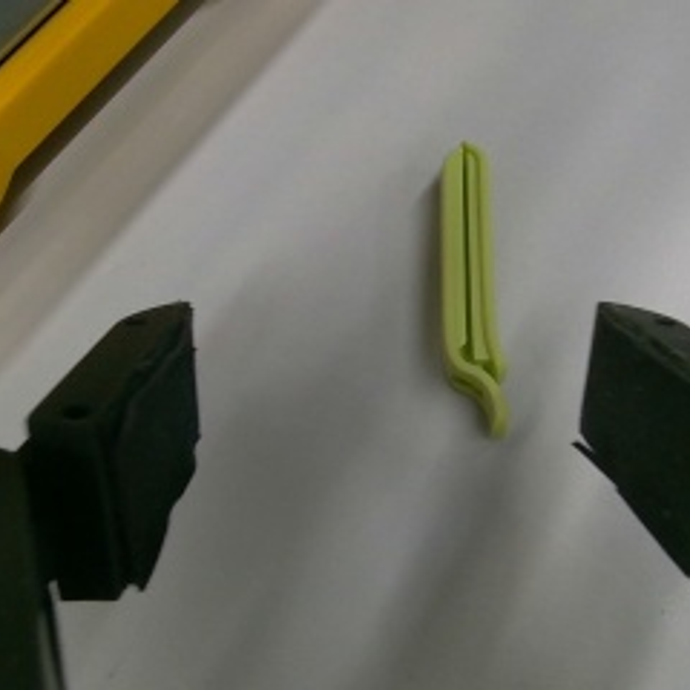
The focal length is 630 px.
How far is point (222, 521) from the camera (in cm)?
13.0
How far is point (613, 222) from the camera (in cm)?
14.5
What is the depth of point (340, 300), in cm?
14.6
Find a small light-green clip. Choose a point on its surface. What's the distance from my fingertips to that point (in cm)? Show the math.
Where the fingertips would meet: at (406, 356), depth ≈ 11.2 cm
Small light-green clip: at (472, 288), depth ≈ 13.0 cm
Ahead = object depth - fingertip depth = 13.0 - 11.2 = 1.8 cm
Right of the fingertips ≈ 1.6 cm
Down from the fingertips ≈ -1.4 cm
Total distance = sqrt(ahead^2 + right^2 + down^2) = sqrt(1.8^2 + 1.6^2 + (-1.4)^2) = 2.8 cm
